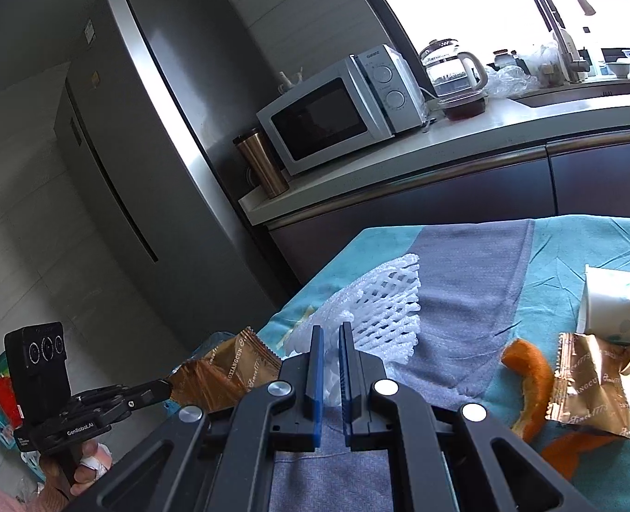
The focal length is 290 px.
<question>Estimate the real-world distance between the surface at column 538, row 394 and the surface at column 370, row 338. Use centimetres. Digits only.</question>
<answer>11.2</answer>
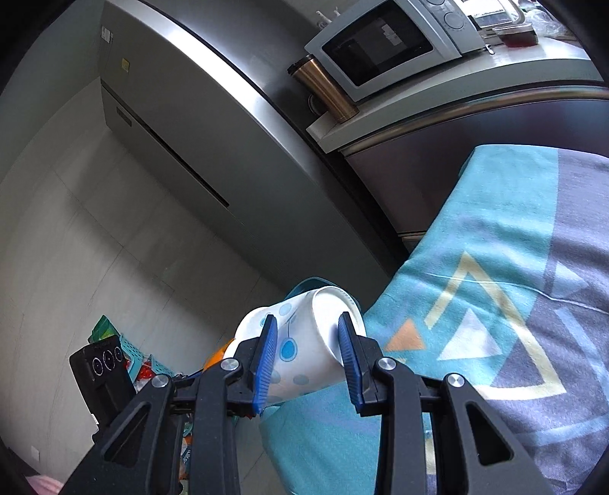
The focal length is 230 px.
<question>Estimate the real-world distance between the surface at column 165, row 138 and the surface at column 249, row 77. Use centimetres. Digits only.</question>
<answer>46.5</answer>
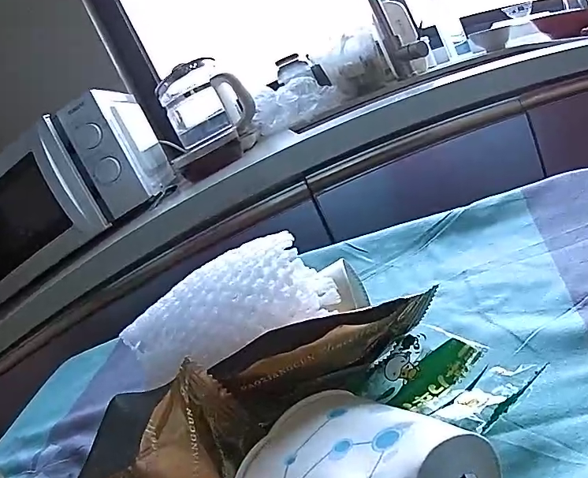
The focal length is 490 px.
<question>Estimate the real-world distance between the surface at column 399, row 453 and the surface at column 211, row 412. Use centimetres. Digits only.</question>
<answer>7.3</answer>
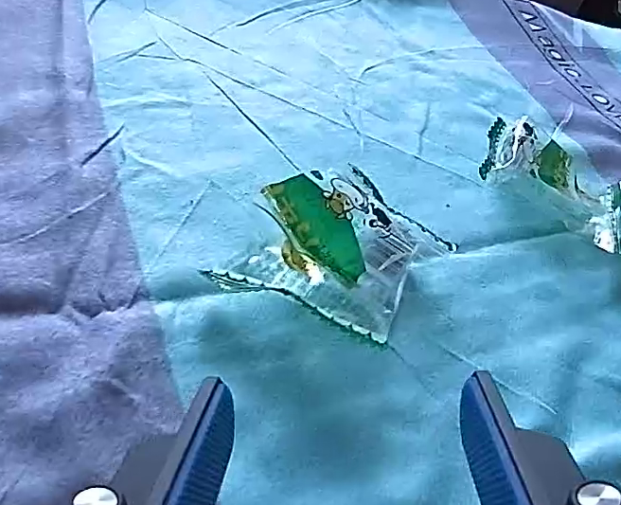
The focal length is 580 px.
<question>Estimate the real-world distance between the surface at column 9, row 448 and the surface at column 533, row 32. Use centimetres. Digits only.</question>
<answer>43.4</answer>
